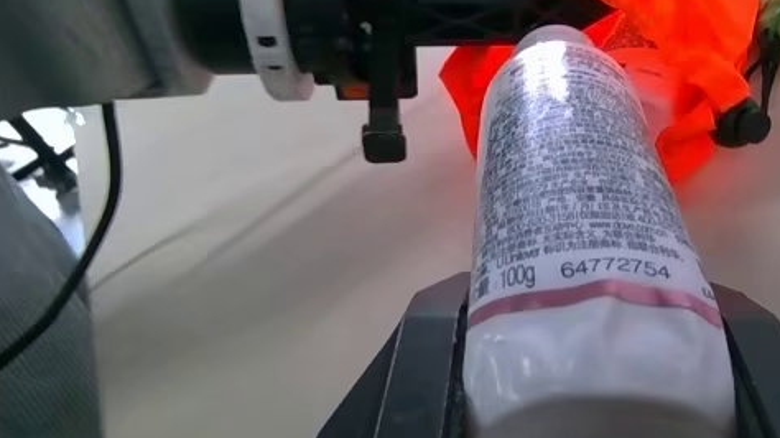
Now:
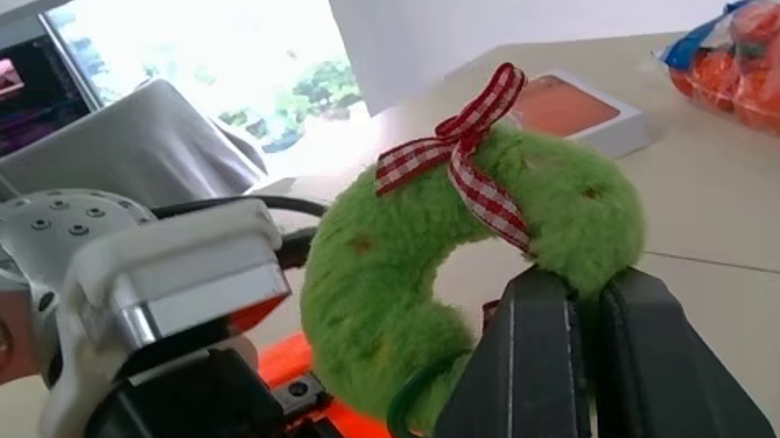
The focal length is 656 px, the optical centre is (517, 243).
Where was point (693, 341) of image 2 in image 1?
on the gripper
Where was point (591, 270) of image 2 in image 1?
moved
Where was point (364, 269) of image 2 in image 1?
moved
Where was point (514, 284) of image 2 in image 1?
on the gripper
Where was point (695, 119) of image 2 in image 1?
out of view
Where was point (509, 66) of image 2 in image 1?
moved
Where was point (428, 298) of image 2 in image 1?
moved
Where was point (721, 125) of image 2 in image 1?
out of view
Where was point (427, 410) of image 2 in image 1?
on the gripper
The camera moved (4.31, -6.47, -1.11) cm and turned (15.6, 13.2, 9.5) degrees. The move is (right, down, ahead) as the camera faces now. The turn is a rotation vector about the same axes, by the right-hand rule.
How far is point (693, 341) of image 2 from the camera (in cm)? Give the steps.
Same point in image 1: it moves with the camera, so can't triangulate
Depth by eye ≈ 7.4 cm
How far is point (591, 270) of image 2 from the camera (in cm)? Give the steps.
Same point in image 1: it moved, so can't triangulate
Depth by eye ≈ 8.9 cm
